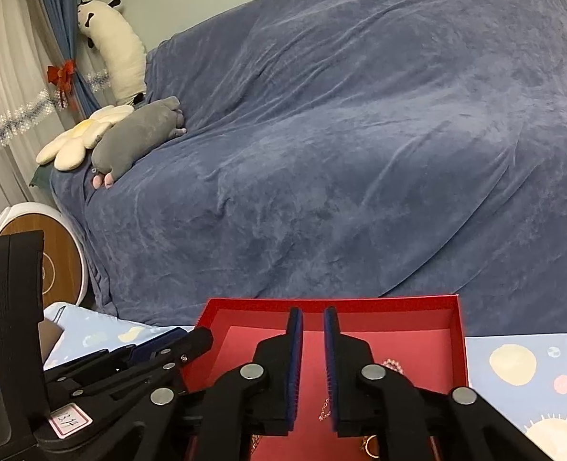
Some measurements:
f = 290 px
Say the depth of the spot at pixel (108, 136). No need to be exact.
95 cm
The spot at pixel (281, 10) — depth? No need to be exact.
95 cm
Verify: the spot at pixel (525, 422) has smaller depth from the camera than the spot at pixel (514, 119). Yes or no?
Yes
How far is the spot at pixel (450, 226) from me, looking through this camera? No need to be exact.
54 cm
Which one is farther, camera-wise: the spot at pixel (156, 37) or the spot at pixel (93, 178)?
The spot at pixel (156, 37)
